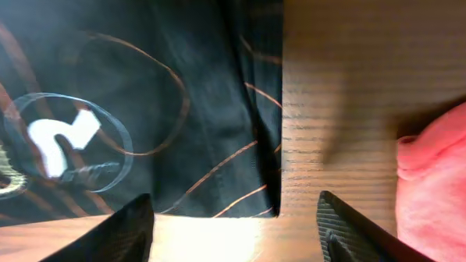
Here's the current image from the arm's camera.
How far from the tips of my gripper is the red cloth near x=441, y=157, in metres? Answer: 0.079
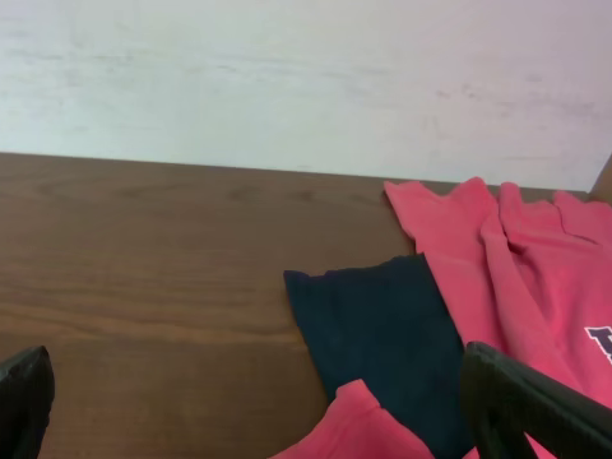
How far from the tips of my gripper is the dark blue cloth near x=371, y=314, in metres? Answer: 0.283
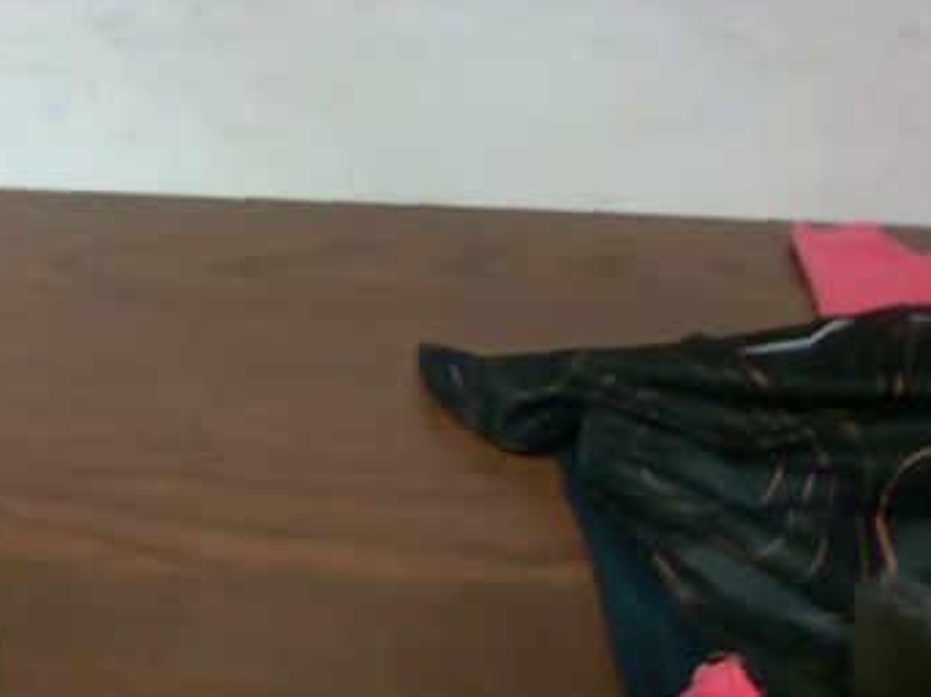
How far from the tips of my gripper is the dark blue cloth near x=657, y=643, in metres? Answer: 0.224
